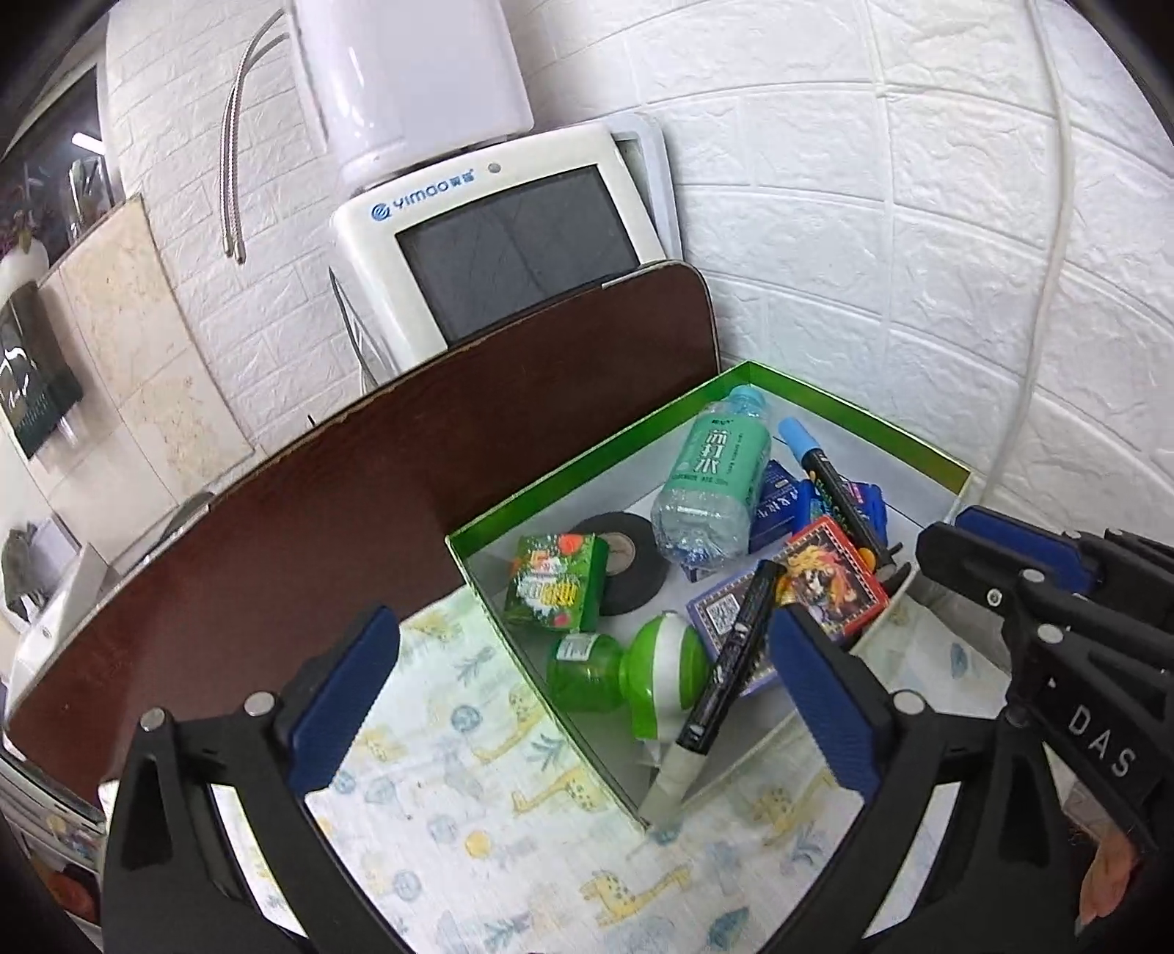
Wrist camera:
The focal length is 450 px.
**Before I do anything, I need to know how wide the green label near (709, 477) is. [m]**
Approximately 0.052m.

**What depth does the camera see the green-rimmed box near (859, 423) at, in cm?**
Approximately 28.1cm.

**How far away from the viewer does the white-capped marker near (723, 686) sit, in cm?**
Approximately 17.3cm.

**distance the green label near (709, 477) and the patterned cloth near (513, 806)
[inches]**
Approximately 8.7in.

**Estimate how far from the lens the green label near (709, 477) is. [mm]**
Approximately 253mm.

